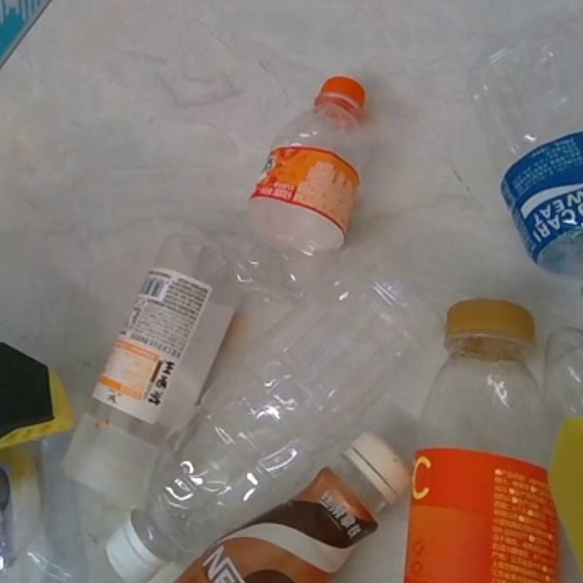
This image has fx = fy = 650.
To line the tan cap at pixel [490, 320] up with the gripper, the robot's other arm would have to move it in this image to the left.
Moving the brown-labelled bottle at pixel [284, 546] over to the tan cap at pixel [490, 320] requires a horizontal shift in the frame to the right.
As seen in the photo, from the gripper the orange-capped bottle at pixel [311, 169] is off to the right.
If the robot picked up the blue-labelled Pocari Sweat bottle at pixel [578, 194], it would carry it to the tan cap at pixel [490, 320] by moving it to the left in the frame.
